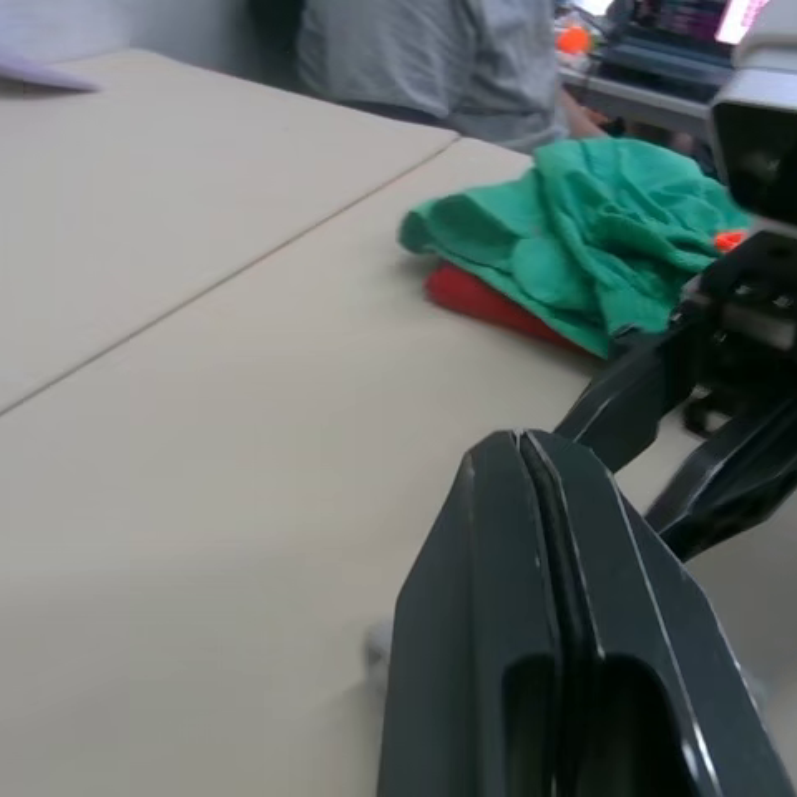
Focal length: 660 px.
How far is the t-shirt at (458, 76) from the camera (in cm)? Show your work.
Physical size ≈ 33.8 cm
Edge pixels: (303, 76), (557, 76)
Size in the image = 557 - 303 = 254 px
Depth = focal length · physical size / size in the image = 660 · 33.8 / 254 = 87.8 cm
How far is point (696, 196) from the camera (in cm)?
37.7
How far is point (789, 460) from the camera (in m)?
0.146
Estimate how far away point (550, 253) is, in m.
0.338
